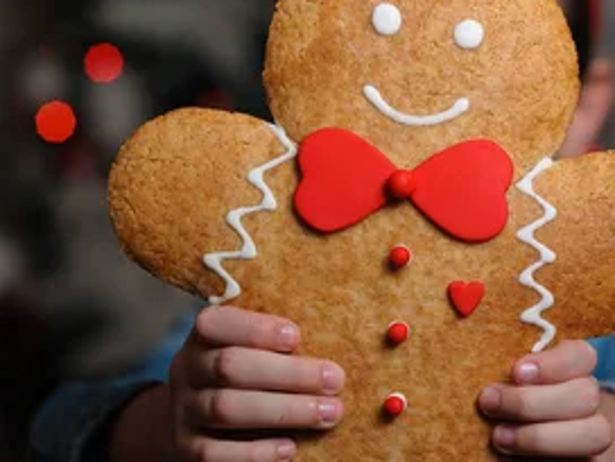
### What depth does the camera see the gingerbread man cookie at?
989 mm

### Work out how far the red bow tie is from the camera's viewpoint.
986 mm

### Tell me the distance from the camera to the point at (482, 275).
985 mm

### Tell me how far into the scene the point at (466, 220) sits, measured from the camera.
982 mm

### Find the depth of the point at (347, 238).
994 mm

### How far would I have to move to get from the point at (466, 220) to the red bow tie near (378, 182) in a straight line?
45 mm

